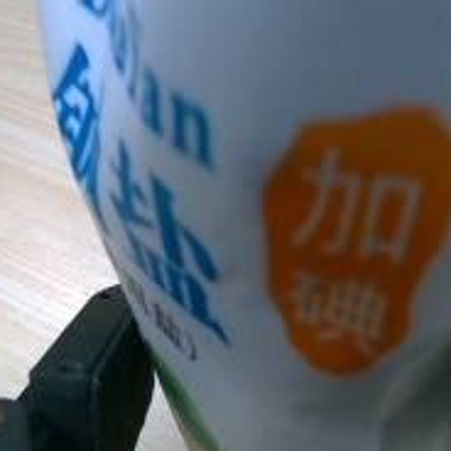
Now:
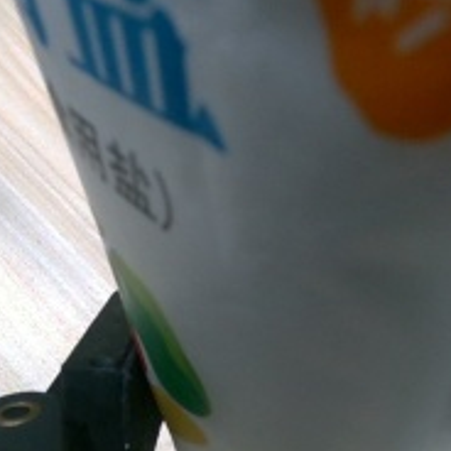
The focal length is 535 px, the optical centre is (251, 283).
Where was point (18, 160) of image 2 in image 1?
out of view
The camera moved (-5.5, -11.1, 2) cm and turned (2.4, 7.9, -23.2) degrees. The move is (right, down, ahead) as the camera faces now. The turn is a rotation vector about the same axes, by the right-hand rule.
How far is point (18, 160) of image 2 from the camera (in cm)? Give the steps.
Same point in image 1: out of view, so can't triangulate
Estimated depth ≈ 22.3 cm
